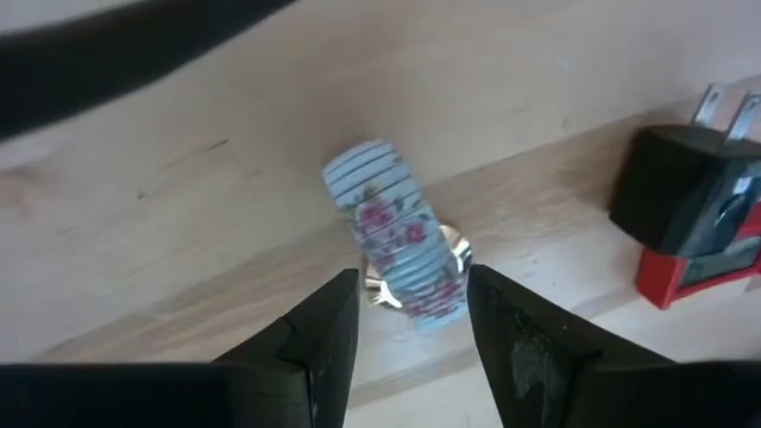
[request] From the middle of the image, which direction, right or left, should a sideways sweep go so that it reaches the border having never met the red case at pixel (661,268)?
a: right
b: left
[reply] b
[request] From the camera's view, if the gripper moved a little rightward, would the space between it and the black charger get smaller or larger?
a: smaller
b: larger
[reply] a
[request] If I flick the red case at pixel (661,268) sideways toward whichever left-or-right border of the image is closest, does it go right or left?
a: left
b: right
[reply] b
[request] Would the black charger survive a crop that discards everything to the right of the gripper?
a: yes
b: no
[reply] b
